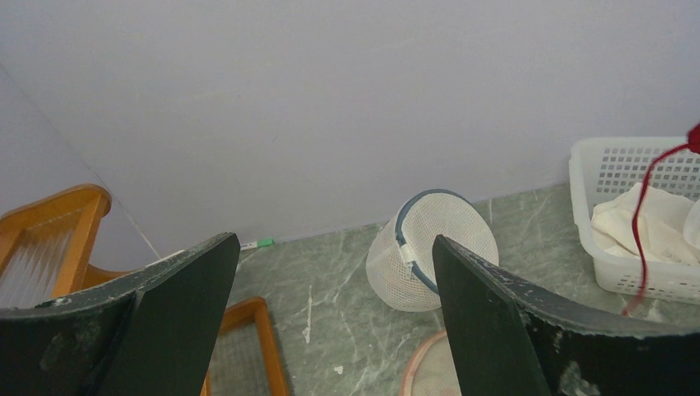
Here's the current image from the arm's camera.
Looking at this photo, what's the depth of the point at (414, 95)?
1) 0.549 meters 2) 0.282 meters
1
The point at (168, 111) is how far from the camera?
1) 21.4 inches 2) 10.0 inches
1
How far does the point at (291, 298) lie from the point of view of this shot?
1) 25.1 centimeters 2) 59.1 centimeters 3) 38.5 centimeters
2
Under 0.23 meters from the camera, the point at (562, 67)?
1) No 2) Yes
1
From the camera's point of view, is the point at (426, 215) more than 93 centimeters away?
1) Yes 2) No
2
